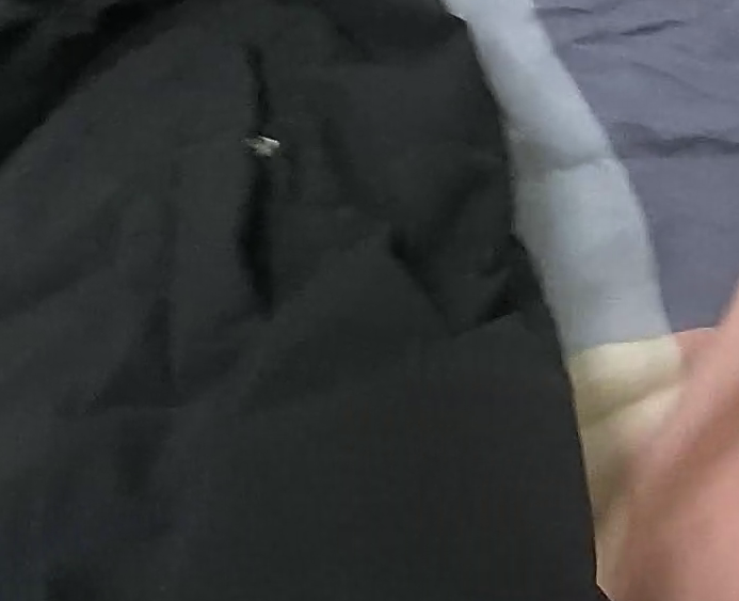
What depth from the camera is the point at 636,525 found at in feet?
0.44

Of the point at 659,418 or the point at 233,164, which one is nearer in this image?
the point at 659,418

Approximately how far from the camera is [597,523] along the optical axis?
14.0 centimetres

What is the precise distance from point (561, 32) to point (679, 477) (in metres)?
0.14

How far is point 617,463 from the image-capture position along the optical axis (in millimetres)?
143

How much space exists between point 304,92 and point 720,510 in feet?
0.59

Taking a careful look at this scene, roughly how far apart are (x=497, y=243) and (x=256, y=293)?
0.215ft

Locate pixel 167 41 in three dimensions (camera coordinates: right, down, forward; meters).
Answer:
(-0.090, -0.124, 0.283)

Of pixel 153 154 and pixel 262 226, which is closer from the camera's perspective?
pixel 262 226

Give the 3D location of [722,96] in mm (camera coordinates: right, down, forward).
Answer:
(106, -58, 165)

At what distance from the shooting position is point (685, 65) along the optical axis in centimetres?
17.5

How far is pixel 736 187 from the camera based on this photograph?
6.13 inches

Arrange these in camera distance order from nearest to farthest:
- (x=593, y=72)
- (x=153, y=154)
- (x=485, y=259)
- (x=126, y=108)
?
(x=485, y=259) < (x=593, y=72) < (x=153, y=154) < (x=126, y=108)

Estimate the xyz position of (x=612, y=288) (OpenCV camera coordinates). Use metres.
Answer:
(0.064, -0.003, 0.164)

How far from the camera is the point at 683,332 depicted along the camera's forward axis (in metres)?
0.15

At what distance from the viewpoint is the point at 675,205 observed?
163 millimetres

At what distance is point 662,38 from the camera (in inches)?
7.19

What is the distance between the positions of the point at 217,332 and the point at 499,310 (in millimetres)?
75

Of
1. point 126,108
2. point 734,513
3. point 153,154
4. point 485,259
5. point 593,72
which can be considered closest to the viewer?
point 734,513

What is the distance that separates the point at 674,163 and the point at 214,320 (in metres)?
0.14

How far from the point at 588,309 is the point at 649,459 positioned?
43 millimetres

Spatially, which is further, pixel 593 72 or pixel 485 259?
pixel 593 72

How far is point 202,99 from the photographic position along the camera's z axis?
0.24 meters
